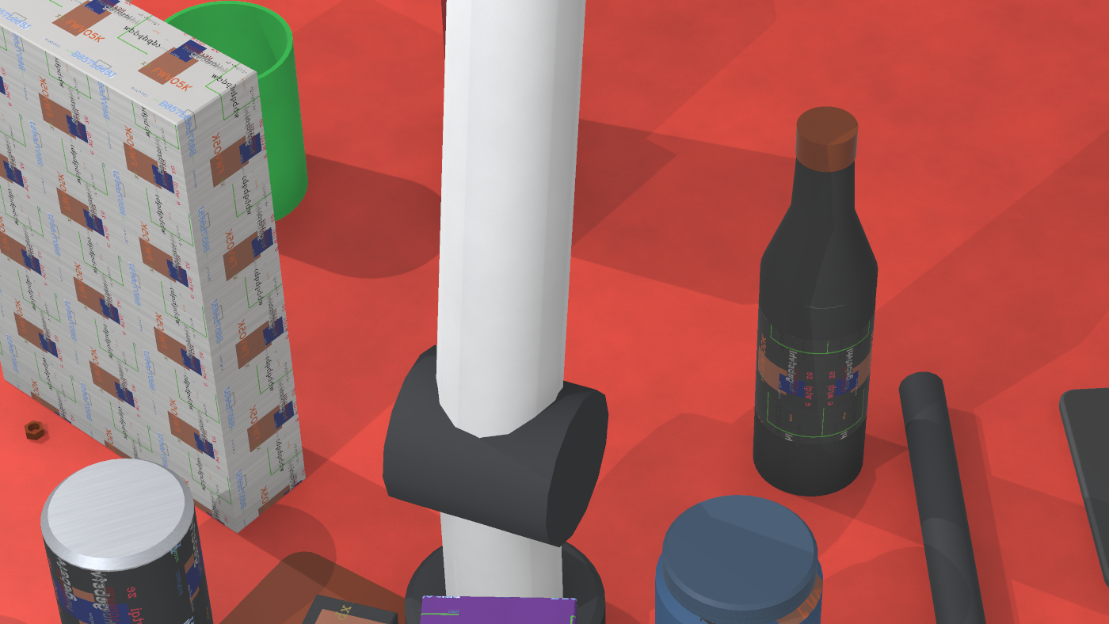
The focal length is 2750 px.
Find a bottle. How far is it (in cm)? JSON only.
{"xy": [816, 320], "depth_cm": 138.8}
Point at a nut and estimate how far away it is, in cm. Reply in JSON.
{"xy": [34, 427], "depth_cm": 152.4}
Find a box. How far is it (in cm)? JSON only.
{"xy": [145, 249], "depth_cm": 136.0}
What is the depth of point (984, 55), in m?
1.75
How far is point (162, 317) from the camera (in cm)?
138.7
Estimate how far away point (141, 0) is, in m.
1.82
